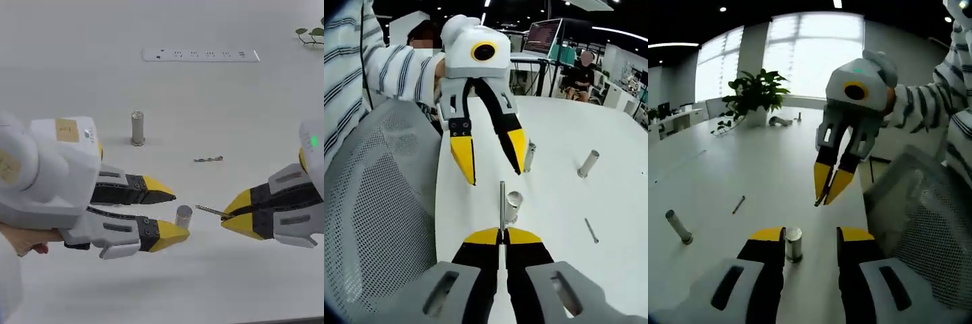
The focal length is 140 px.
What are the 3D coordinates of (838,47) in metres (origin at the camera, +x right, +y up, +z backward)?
(0.482, 1.915, -1.794)

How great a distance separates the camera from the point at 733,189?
29.3 cm

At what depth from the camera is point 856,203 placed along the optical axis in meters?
0.293

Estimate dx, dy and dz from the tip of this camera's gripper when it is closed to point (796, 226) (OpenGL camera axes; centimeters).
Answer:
(-2.5, -5.0, -11.4)

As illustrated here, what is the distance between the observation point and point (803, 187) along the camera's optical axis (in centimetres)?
33.1

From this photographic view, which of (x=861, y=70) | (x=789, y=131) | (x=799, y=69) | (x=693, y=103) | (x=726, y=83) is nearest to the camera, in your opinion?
(x=861, y=70)

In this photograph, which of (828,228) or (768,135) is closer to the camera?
(828,228)

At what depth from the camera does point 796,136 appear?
676 millimetres

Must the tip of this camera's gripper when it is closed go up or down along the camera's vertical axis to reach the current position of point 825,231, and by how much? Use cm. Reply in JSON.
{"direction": "down", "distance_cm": 5.7}

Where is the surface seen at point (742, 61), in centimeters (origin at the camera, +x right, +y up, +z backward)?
(-135.9, 203.9, -212.9)

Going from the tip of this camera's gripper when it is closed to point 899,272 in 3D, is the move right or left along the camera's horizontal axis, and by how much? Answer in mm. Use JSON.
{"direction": "right", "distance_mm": 40}

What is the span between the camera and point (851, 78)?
0.413 feet

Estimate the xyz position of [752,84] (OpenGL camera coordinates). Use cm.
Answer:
(-33.7, 46.2, -71.5)

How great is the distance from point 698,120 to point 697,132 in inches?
97.27

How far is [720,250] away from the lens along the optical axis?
0.158 meters

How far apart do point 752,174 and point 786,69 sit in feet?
8.086

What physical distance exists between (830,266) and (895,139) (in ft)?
8.132

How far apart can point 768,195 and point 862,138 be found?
0.219 metres

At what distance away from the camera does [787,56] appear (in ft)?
6.652

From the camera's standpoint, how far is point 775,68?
2159 mm

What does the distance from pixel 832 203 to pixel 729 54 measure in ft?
11.845

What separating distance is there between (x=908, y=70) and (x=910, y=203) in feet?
8.250

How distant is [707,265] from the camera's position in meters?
0.127

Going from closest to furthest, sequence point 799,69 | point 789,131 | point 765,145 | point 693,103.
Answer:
1. point 765,145
2. point 789,131
3. point 799,69
4. point 693,103

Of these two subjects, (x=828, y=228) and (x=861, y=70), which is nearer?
(x=861, y=70)

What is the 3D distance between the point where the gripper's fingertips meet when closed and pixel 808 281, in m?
0.101
